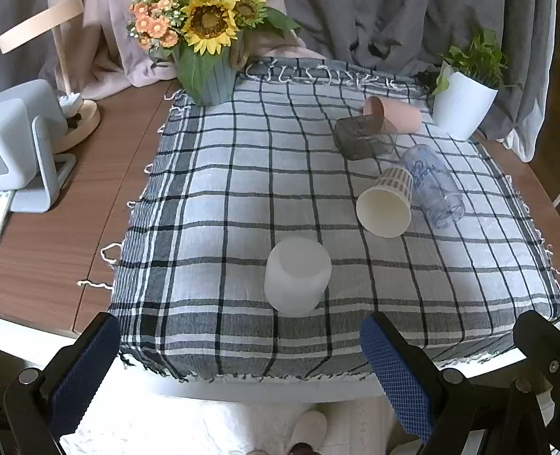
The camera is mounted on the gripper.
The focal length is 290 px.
the checked cloth at x=243, y=174 range from camera ... 42.7 centimeters.
nearest pick (the pink cup at x=394, y=116, the paper cup at x=386, y=202) ... The paper cup.
depth separation the frosted white cup at x=297, y=276 to the white plant pot at x=463, y=103 ... 22.7 centimeters.
the spot at x=221, y=249 camera range ... 34.7 centimeters.
the pink cup at x=394, y=116 to the white plant pot at x=463, y=103 straight line ... 19.2 centimeters.
